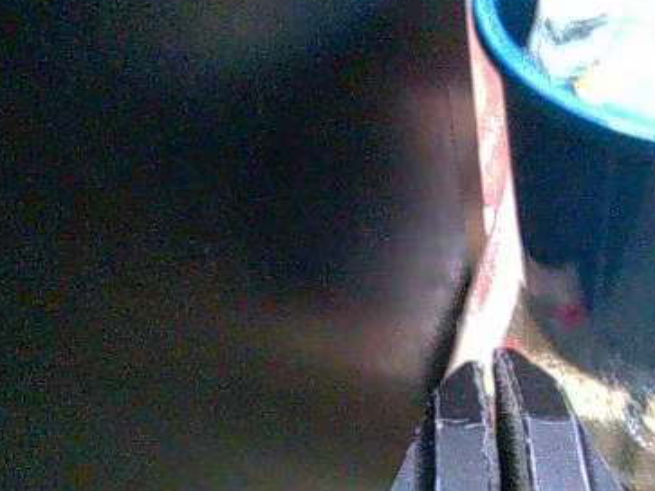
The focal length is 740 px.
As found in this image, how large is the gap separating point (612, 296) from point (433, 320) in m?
0.170

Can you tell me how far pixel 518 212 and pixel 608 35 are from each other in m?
0.142

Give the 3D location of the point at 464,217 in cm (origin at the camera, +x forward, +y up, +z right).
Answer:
(64.8, 2.4, 12.2)

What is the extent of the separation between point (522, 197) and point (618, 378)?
174 mm

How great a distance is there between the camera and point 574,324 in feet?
1.733

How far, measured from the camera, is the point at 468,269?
26.90 inches

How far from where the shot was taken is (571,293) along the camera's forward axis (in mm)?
496

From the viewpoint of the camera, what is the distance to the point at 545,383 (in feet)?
0.311

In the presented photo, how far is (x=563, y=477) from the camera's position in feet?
0.248

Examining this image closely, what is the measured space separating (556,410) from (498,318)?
1.897 feet

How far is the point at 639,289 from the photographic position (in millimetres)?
444

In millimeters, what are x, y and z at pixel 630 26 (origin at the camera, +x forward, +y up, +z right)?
(411, 124, 172)

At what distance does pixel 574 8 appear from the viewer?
401mm

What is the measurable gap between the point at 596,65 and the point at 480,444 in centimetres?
36.3

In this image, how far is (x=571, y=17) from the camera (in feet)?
1.303

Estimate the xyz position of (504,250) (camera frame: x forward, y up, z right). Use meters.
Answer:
(0.685, -0.004, 0.167)

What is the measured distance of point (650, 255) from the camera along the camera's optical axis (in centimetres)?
41.2

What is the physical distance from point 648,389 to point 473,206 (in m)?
0.224
